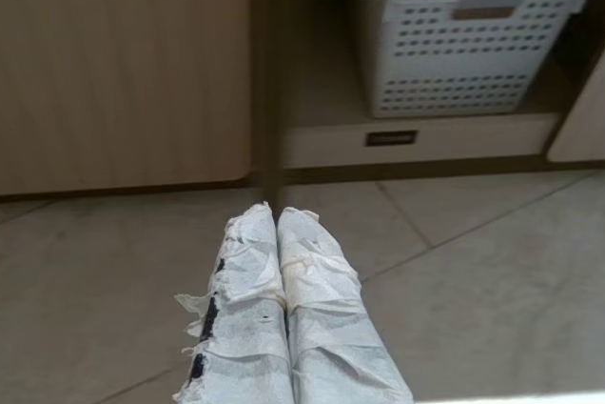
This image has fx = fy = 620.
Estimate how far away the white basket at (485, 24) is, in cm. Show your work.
Actual size ≈ 26.6 cm
Endpoints: (356, 19), (561, 27)
Size in pixels = √((561 - 356)² + (27 - 19)²) = 205 px
Depth = focal length × actual size / size in pixels = 620 × 26.6 / 205 = 80.4 cm
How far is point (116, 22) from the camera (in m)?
0.666
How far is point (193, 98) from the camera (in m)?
0.766
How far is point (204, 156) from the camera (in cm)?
85.6
